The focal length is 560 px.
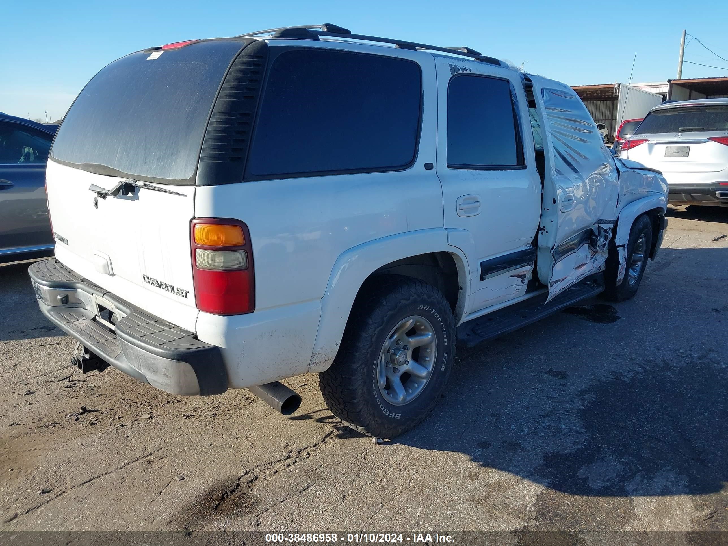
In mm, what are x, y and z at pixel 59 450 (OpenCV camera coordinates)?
(-1635, 956, 3010)

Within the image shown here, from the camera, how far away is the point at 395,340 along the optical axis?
3084mm

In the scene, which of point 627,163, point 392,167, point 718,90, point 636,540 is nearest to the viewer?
point 636,540

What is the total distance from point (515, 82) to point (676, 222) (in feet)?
23.8

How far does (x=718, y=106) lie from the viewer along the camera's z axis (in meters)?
8.56

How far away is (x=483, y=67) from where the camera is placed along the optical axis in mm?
3562

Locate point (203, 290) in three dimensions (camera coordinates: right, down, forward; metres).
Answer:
(-0.67, 0.07, 2.34)

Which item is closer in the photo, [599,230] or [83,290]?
[83,290]

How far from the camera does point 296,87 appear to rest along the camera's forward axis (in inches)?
101

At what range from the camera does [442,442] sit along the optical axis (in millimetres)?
3141

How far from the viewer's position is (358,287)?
107 inches

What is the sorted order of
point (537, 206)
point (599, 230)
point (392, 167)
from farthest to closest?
1. point (599, 230)
2. point (537, 206)
3. point (392, 167)

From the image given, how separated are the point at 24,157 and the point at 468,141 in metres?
4.75

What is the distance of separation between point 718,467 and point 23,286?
6.20 metres

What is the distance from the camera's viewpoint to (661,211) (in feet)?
18.8

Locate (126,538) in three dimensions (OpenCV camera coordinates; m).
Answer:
(-1.02, 1.14, 2.40)

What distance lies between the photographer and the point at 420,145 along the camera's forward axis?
10.1 feet

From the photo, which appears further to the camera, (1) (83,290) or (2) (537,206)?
(2) (537,206)

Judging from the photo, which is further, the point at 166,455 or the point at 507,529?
the point at 166,455

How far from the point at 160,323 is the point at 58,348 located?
226 centimetres

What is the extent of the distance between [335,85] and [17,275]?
520 cm

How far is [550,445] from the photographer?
3.11 metres

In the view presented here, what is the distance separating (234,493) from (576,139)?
3.61 metres
